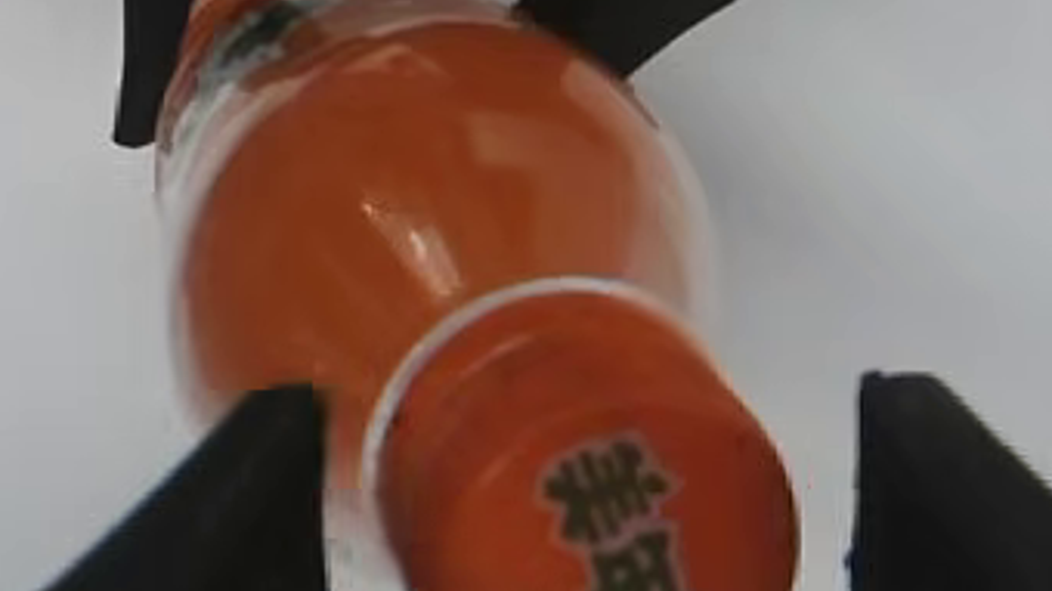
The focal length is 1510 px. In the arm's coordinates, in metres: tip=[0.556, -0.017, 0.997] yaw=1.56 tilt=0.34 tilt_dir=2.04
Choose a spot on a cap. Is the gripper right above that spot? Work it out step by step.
Cap: at (595, 543)
Spot straight below the gripper: (601, 502)
Offset right in the picture ~ -0.003 m
Offset up in the picture ~ 0.002 m
Picture right, in the arm's axes = (cos(yaw), sin(yaw)) = (cos(1.56), sin(1.56)) = (0.011, 1.000)
Picture up, in the arm's axes = (-sin(yaw), cos(yaw)) = (-1.000, 0.011)
Move = offset right * picture right + offset up * picture up = -0.003 * (0.011, 1.000) + 0.002 * (-1.000, 0.011) = (-0.002, -0.003) m
New position = tip + move = (0.556, -0.017) + (-0.002, -0.003) = (0.554, -0.020) m
Length of the move = sqrt((-0.002)**2 + (-0.003)**2) = 0.004 m
Lined up (within 0.02 m)? 0.004 < 0.02, so yes
